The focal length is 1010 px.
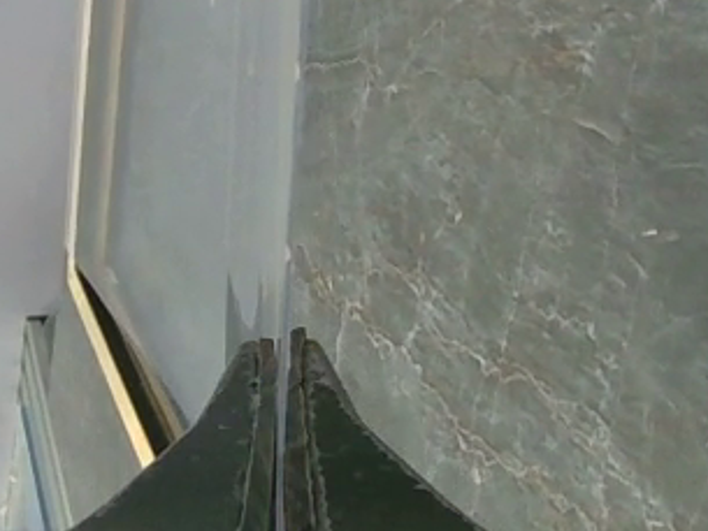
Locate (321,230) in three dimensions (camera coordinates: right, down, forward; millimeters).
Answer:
(-9, -10, 278)

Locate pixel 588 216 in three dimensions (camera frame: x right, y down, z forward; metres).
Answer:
(0.041, -0.009, 0.180)

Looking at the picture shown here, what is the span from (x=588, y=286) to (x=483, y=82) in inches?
2.03

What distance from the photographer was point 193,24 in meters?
0.37

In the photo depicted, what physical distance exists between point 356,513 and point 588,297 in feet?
0.35

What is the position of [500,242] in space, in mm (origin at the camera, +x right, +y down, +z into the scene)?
(29, -5, 204)

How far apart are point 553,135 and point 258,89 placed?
0.489 ft

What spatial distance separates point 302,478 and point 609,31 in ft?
0.37

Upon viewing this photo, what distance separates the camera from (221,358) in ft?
1.17

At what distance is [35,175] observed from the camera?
0.67 m

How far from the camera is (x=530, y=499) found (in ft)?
0.65

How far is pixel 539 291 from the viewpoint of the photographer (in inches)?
7.63

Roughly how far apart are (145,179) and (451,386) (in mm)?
250

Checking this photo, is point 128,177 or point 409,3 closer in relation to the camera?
point 409,3

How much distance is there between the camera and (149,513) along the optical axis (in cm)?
8.3

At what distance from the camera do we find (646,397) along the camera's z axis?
17.0 cm

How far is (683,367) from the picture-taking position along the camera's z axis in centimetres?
16.2

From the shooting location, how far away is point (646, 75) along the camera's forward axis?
16.7cm

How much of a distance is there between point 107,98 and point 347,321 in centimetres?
25.2
